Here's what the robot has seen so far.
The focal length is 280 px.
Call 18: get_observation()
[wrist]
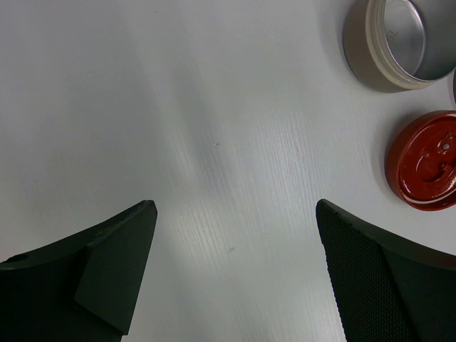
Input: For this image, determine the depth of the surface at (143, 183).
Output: ~0.254m
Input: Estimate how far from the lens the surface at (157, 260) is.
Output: ~0.263m
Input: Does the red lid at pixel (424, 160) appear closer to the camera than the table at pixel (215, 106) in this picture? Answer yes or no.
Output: no
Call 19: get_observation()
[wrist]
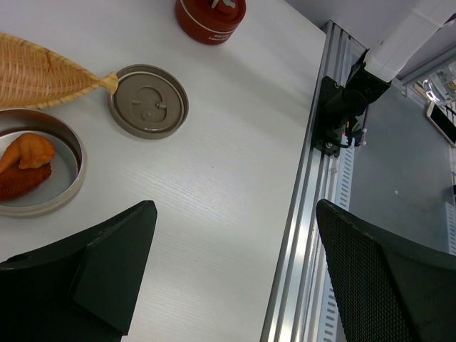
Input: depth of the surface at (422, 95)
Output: ~0.874m
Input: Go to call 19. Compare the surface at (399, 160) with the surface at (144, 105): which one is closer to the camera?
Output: the surface at (144, 105)
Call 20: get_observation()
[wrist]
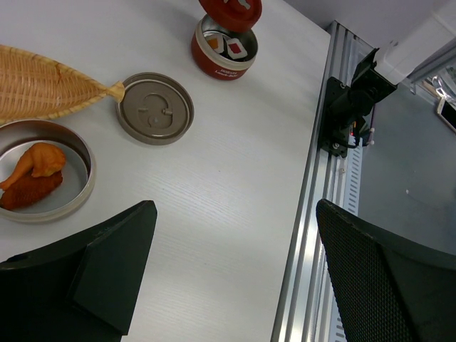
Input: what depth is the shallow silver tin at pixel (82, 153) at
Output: ~0.347m
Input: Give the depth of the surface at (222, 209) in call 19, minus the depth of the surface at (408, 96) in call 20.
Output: -0.344m
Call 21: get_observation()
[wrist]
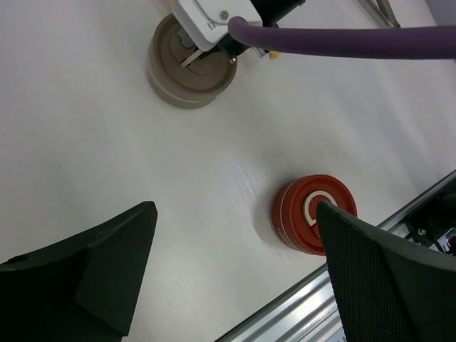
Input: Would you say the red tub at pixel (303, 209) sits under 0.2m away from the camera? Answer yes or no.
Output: no
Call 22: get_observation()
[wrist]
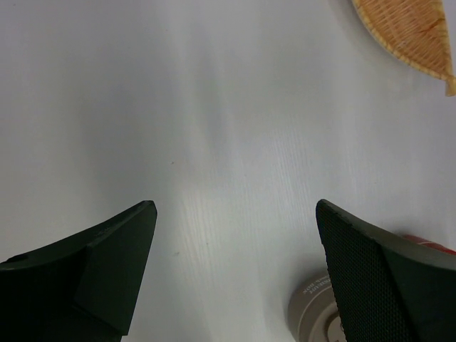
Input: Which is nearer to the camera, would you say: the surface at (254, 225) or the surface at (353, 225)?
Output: the surface at (353, 225)
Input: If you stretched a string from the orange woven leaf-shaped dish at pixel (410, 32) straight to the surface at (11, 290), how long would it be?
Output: ~0.446m
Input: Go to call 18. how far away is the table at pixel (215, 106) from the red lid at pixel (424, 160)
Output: ~0.248m
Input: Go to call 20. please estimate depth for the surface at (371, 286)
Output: ~0.088m
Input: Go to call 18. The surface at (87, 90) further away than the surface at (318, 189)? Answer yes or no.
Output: no
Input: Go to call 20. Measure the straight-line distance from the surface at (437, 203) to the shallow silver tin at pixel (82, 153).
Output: ~0.757m
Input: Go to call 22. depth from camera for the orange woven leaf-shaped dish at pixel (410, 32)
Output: ~0.348m
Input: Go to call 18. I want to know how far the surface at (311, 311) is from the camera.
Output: ~0.314m
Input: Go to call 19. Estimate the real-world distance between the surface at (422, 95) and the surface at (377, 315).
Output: ~1.011m
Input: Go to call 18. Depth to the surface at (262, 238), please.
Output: ~0.290m
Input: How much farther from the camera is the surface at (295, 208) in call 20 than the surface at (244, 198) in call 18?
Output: 0.203m
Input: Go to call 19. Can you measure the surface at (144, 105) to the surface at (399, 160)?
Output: ~0.625m
